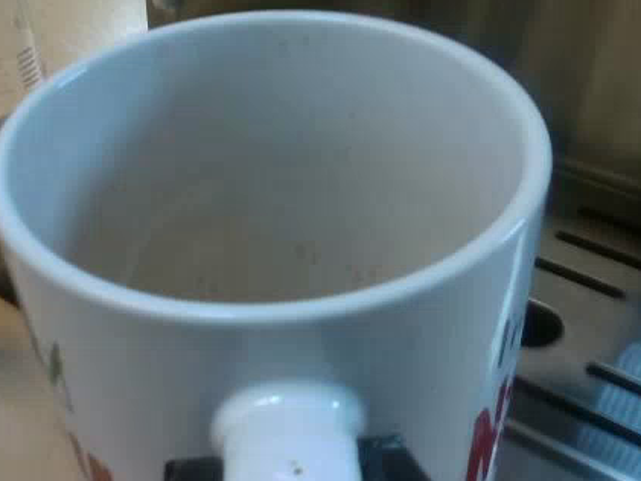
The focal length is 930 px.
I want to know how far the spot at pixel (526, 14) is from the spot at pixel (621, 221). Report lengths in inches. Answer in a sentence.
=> The distance from the spot at pixel (526, 14) to the spot at pixel (621, 221) is 3 inches.
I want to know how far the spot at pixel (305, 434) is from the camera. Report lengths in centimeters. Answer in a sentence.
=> The camera sees the spot at pixel (305, 434) at a depth of 11 centimeters.
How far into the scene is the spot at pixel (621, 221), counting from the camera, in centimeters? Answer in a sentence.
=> The spot at pixel (621, 221) is at a depth of 31 centimeters.
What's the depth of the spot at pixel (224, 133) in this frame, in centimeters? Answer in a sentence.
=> The camera sees the spot at pixel (224, 133) at a depth of 18 centimeters.
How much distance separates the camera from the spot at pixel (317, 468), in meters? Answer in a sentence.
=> The spot at pixel (317, 468) sits 0.11 meters from the camera.
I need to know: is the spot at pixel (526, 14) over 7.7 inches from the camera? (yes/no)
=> Yes.
